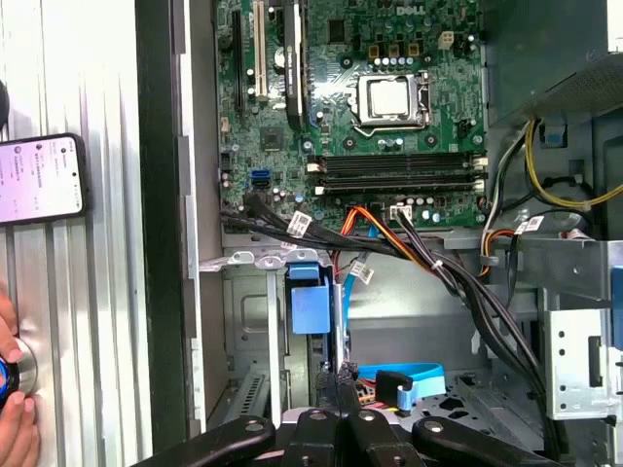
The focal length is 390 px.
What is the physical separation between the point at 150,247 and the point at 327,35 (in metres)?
0.267

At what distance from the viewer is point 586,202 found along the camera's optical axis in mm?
307

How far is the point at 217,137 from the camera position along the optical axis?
35.6 cm

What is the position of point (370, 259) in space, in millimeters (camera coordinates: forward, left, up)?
(374, -58, -20)

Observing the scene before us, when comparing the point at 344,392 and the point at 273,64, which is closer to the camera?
the point at 344,392

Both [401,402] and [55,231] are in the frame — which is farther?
[55,231]

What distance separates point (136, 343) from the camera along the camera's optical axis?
378mm

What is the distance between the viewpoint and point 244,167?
0.355 meters

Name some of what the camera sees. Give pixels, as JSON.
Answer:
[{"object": "blue flat cable", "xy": [428, 371]}, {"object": "orange wires", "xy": [384, 229]}]

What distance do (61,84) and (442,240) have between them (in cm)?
39.8

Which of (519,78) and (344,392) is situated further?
(519,78)

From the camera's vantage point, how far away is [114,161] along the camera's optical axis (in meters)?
0.373

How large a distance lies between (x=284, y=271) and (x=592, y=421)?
0.664ft

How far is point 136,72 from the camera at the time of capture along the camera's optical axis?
19.9 centimetres

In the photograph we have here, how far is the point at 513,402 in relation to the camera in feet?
1.048

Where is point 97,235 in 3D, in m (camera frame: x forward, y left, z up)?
(0.375, 0.208, 0.003)

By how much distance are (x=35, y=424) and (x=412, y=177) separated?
436 millimetres

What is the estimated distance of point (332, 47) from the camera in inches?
14.01
